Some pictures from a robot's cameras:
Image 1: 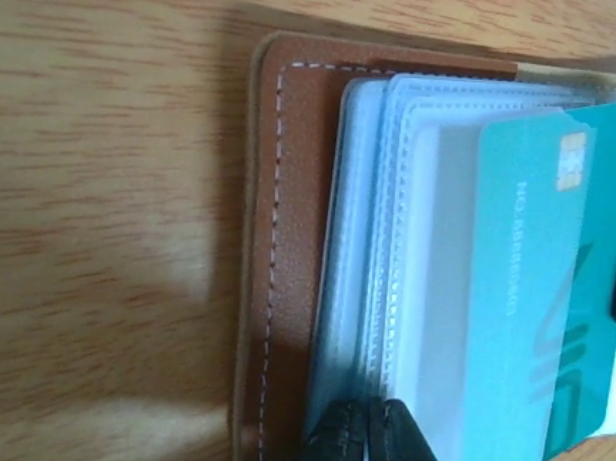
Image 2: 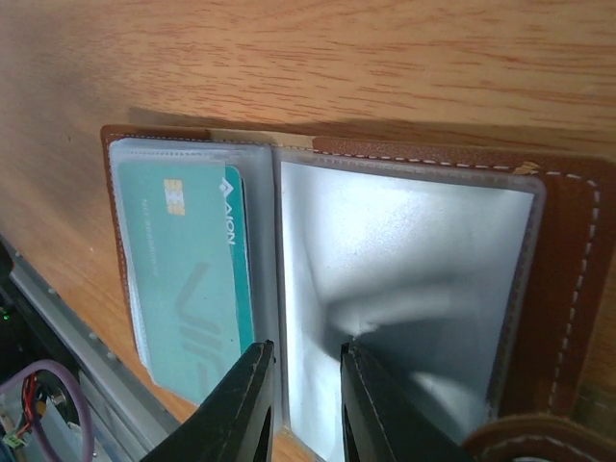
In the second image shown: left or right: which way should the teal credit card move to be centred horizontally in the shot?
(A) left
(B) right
B
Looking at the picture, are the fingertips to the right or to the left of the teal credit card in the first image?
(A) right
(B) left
B
